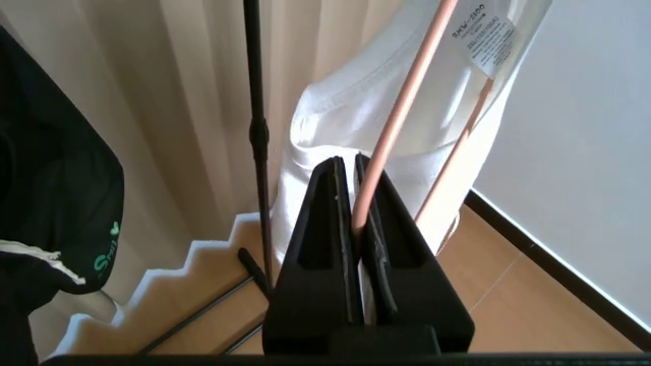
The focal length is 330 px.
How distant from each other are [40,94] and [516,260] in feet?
5.273

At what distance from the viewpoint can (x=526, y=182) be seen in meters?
1.371

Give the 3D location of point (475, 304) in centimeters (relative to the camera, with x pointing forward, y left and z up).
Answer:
(125.4, -57.9, -45.5)

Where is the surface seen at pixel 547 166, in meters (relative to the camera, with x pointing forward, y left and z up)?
(1.266, -0.867, 0.077)

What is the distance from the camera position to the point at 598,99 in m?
1.035

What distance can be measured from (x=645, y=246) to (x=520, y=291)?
0.424 meters

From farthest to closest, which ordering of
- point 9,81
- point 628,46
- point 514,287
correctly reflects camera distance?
point 514,287
point 628,46
point 9,81

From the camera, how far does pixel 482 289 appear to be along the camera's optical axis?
1302 millimetres

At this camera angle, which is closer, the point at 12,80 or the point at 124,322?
the point at 12,80

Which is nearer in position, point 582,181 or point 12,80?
point 12,80

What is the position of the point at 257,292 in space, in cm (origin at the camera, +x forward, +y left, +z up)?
(119.3, 24.2, -38.7)

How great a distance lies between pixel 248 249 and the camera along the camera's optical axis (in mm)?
1294

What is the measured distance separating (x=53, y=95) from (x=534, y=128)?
1422mm

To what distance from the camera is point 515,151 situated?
1.352 metres

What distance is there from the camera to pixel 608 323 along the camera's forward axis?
125.0 centimetres

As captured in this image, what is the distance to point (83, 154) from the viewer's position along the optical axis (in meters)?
0.438

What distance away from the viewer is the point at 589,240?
1249 millimetres

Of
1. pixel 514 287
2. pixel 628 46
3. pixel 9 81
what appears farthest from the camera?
pixel 514 287

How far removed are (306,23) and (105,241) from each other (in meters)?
0.643

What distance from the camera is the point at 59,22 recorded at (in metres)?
0.518

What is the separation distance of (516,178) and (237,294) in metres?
1.233

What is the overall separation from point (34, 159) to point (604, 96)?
1394 mm

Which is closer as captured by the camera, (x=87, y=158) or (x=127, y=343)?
(x=87, y=158)
